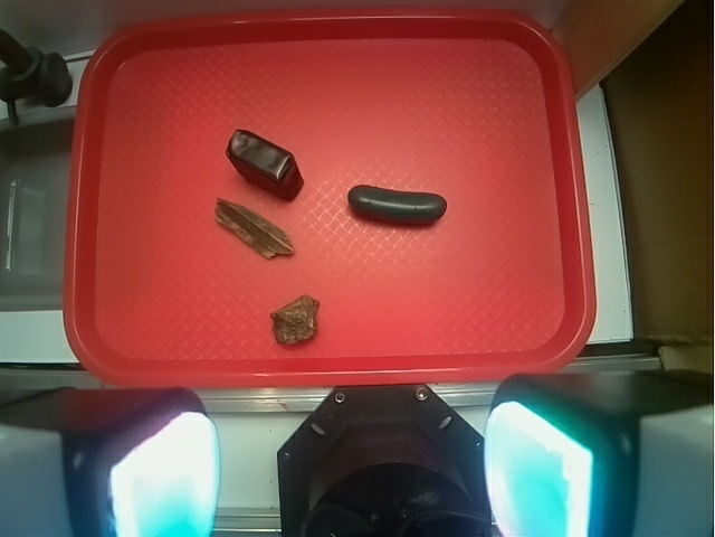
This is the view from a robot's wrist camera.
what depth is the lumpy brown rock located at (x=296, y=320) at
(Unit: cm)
I'd estimate 26.9cm.
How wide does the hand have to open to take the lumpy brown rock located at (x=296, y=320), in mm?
Around 37mm, I'd say.
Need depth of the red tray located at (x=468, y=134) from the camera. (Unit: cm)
The red tray located at (x=468, y=134) sits about 29.9cm away.
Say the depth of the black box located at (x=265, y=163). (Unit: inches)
Roughly 10.2in.
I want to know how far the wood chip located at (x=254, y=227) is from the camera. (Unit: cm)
Estimated at 28.6cm.
